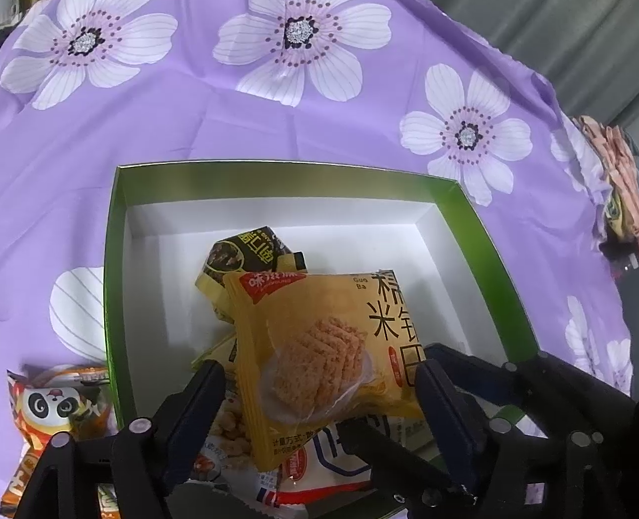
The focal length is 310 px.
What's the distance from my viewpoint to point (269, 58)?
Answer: approx. 33.0 cm
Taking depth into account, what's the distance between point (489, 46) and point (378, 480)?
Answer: approx. 49.1 cm
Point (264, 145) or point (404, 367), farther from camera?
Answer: point (264, 145)
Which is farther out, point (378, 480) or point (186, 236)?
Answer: point (186, 236)
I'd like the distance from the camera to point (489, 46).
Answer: approx. 30.5 cm
